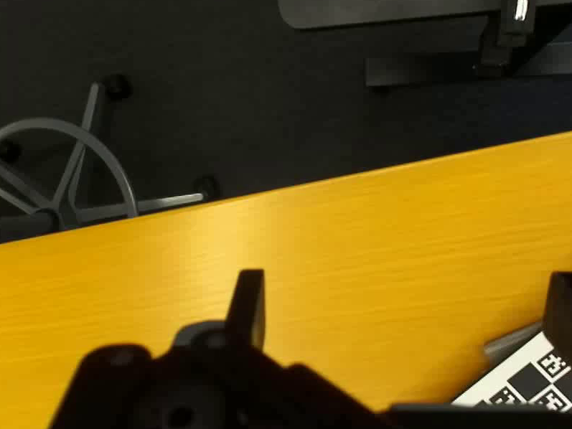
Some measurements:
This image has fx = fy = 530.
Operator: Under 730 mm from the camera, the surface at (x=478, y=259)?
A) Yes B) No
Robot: A) Yes
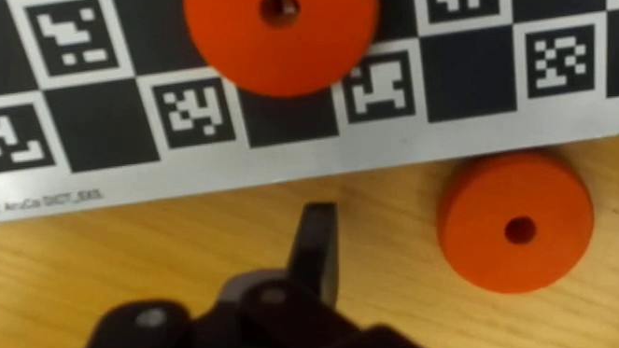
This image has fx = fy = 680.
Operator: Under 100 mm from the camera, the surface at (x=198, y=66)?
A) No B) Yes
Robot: A) No
